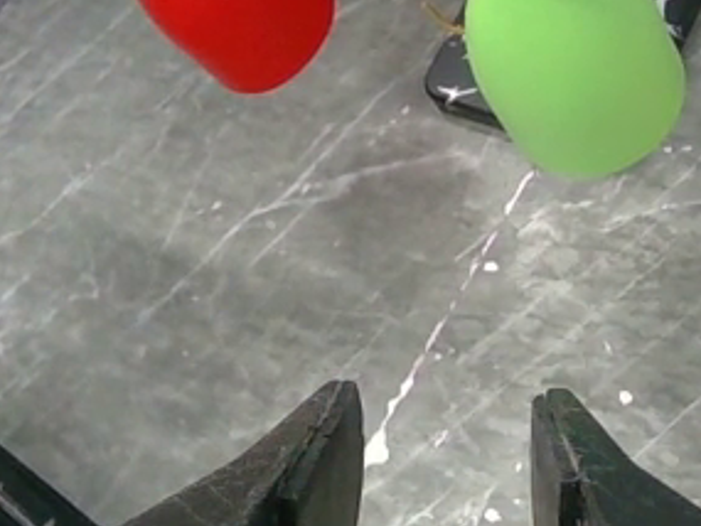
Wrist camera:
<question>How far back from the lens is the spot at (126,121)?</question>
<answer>73.3 cm</answer>
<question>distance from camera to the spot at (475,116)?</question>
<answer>58.9 cm</answer>
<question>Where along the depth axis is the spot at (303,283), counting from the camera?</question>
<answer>61.3 cm</answer>
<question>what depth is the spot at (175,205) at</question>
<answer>68.3 cm</answer>
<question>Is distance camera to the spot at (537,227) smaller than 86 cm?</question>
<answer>yes</answer>
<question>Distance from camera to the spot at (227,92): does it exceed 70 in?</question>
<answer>no</answer>
